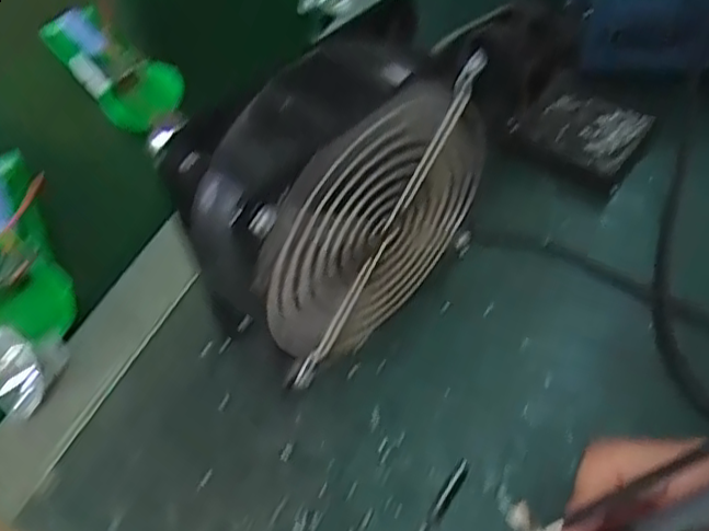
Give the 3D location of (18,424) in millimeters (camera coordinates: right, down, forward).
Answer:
(-165, 78, 359)

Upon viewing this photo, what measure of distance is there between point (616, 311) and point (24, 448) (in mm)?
306

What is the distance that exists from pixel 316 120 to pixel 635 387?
0.21 m

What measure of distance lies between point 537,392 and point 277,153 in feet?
0.61

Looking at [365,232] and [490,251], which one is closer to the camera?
[365,232]

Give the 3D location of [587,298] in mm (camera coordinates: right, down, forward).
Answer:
(124, 17, 393)

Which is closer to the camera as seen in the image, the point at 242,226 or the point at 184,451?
the point at 242,226

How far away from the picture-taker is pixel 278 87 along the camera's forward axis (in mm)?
292

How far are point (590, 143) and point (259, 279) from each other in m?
0.24

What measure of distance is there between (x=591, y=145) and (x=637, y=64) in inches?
1.98

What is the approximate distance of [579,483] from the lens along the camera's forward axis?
10.94 inches

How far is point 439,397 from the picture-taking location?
1.213 ft

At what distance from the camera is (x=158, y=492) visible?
1.141 ft

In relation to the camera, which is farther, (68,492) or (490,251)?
(490,251)

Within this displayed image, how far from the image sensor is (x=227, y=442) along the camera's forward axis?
35.9cm

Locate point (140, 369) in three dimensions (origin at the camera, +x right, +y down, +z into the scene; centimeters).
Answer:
(-11.0, 5.4, 37.9)

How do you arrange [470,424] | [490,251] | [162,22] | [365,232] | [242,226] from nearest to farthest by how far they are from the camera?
1. [242,226]
2. [365,232]
3. [470,424]
4. [490,251]
5. [162,22]

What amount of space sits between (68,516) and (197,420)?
72mm

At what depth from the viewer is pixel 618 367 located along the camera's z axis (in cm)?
37.5

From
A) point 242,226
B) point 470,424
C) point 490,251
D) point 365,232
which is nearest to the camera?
point 242,226

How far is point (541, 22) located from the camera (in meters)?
0.40

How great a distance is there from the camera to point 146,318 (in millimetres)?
383

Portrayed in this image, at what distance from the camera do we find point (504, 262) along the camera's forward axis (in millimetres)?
407
